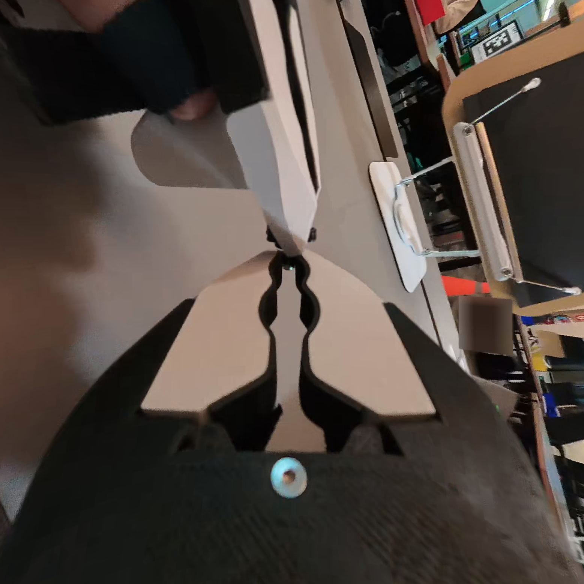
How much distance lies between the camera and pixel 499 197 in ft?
1.250

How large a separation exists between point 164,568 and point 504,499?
5.5 centimetres

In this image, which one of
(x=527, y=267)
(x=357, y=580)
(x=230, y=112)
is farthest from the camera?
(x=527, y=267)

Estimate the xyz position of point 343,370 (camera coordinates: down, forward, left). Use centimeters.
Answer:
(1.9, 7.6, -1.2)

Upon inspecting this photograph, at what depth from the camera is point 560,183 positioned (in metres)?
0.370

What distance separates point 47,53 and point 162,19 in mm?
32

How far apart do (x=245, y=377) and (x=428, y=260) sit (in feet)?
2.189

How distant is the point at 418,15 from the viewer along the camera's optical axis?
141.9cm

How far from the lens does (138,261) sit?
0.165m

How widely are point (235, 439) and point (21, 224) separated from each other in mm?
162

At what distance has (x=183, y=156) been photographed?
0.101m

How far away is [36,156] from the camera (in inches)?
5.29

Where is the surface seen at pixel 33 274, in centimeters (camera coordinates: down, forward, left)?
(-0.8, 13.0, 11.2)

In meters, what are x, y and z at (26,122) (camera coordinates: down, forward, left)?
(-0.079, 0.133, 0.123)

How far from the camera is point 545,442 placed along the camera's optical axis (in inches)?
83.18

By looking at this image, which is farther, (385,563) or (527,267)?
(527,267)

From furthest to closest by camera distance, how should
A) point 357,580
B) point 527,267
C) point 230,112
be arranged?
point 527,267 → point 230,112 → point 357,580

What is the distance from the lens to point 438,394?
7.1cm

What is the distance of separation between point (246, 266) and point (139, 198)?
102mm

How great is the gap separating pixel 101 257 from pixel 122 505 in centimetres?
13.4

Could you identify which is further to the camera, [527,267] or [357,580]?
[527,267]

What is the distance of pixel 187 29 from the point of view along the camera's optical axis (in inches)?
2.86
